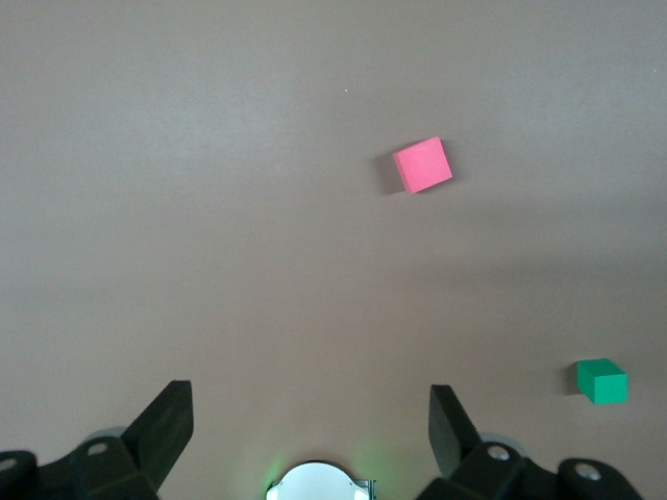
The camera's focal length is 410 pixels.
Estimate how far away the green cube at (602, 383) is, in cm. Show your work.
Actual span ≈ 7.1 cm
Endpoints: (602, 358), (602, 403)
Span in the image = 403 − 358 = 45 px
Depth = focal length × actual span ÷ span in the image = 410 × 7.1 ÷ 45 = 64.7 cm
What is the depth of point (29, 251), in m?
0.660
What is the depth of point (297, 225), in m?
0.633
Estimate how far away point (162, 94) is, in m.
0.595
